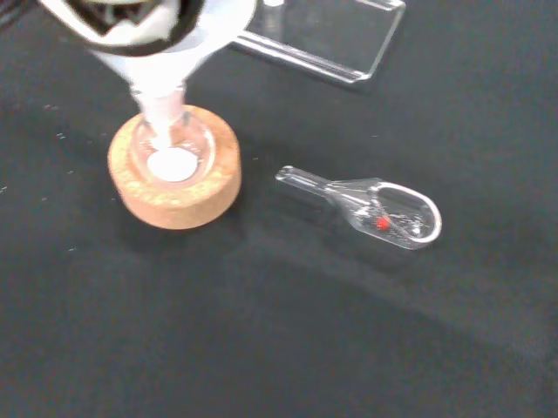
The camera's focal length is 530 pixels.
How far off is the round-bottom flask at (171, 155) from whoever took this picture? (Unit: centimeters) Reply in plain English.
It's 32.0 cm away.
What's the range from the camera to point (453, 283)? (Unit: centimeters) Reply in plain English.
Estimated at 33.0 cm.
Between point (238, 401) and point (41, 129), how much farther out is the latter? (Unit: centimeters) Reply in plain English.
Point (41, 129) sits 8.6 cm further back.
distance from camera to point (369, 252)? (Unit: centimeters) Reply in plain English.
I'd say 33.8 cm.
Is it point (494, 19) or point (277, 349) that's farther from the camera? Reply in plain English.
Point (494, 19) is further away.
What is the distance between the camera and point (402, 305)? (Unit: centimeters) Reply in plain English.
That's 32.1 cm.
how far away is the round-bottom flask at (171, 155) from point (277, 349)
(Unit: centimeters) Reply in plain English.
approx 13.0 cm
